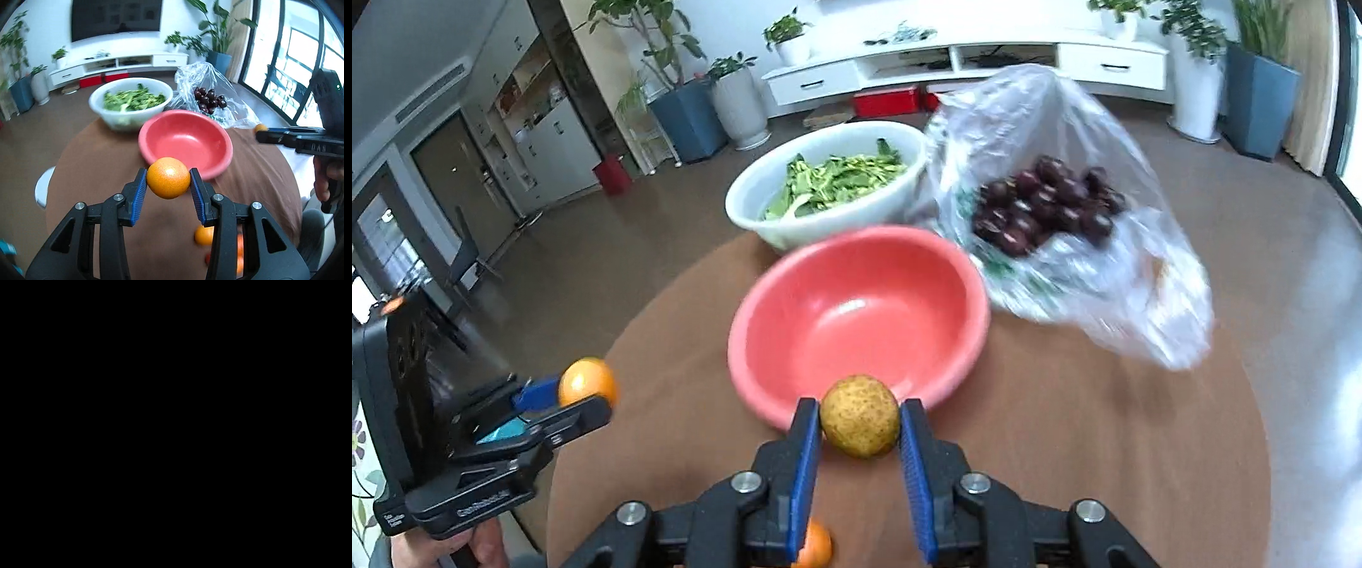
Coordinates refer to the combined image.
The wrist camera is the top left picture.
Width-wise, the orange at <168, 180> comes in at 1.4 inches.
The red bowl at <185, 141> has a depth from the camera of 13.1 inches.
